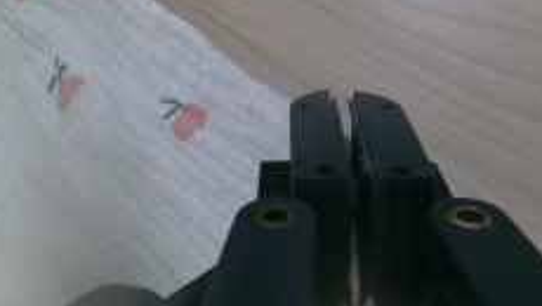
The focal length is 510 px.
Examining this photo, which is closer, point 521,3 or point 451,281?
point 451,281

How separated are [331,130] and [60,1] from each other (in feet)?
0.66

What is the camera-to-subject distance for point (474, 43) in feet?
0.64

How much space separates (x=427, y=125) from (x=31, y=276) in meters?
0.15

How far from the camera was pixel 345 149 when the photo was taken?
84 mm

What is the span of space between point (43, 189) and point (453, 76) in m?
0.16

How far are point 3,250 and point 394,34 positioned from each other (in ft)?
0.56

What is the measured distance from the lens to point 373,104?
0.322 ft

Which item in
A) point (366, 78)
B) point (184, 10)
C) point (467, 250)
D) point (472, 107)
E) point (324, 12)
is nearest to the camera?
point (467, 250)

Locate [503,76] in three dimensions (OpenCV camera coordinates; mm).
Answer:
(85, -28, 182)

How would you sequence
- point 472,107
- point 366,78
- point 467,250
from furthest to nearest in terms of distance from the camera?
point 366,78 → point 472,107 → point 467,250

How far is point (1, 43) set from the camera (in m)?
0.26

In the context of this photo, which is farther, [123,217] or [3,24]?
[3,24]

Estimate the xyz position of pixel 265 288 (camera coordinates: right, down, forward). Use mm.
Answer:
(-1, 15, 58)

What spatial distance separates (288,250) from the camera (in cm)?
6.4

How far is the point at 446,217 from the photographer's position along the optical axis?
2.71 inches

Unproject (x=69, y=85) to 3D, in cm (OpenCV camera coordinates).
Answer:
(-8.8, -3.0, 22.8)

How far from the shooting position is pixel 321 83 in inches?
8.01

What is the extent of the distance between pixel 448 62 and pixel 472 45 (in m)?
0.01

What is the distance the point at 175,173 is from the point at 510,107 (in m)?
0.12

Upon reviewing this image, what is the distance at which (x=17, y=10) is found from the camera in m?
0.26

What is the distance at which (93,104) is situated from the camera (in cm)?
21.7

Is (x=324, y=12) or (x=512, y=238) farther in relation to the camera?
(x=324, y=12)
